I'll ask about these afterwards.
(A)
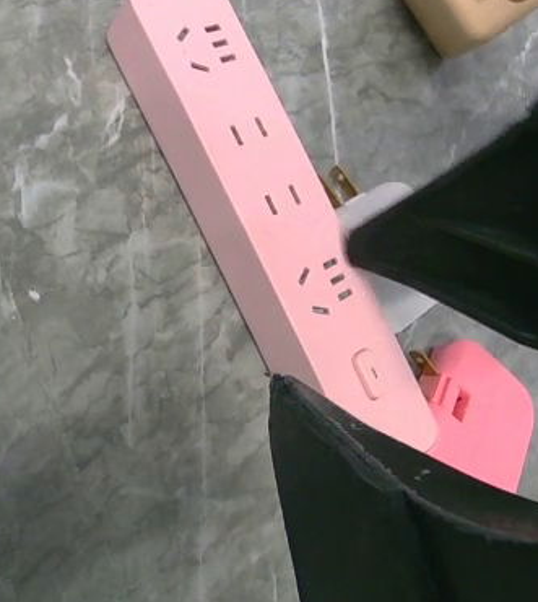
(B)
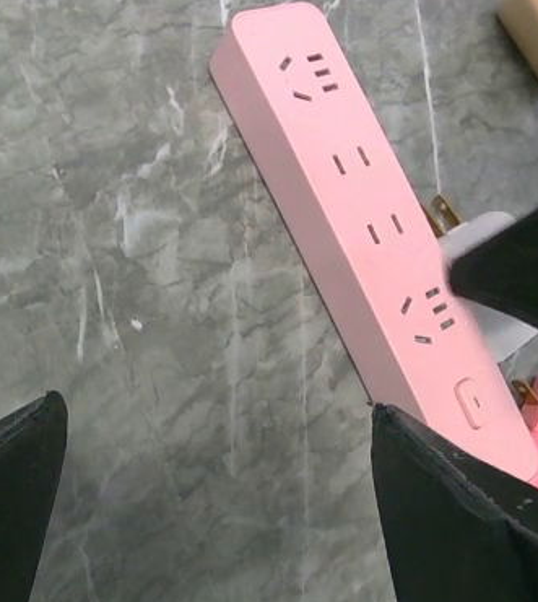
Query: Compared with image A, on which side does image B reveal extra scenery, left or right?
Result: Left.
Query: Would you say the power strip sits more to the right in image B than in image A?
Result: Yes.
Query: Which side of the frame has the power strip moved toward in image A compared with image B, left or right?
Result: Left.
